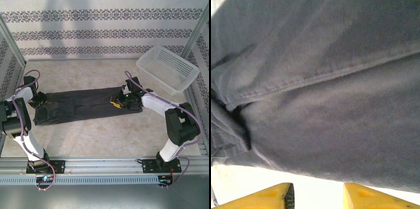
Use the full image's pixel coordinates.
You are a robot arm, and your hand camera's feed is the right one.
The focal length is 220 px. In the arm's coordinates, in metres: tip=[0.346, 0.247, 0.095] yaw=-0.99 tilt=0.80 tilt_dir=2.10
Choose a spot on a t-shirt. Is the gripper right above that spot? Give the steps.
T-shirt: at (361, 86)
Going straight down, the gripper lands at: (406, 128)
Offset right in the picture ≈ -0.038 m
Offset up in the picture ≈ 0.020 m
Picture right, in the arm's axes = (cos(yaw), sin(yaw)) = (cos(-0.99), sin(-0.99)) = (0.549, -0.836)
Picture up, in the arm's axes = (-sin(yaw), cos(yaw)) = (0.836, 0.549)
Move = offset right × picture right + offset up × picture up = -0.038 × (0.549, -0.836) + 0.020 × (0.836, 0.549) = (-0.004, 0.043) m
Goal = tip + move = (0.346, 0.247) + (-0.004, 0.043) = (0.342, 0.290) m
Length of the move = √((-0.004)² + 0.043²) = 0.043 m
Lined up (within 0.02 m)? 0.043 ≥ 0.02, so no
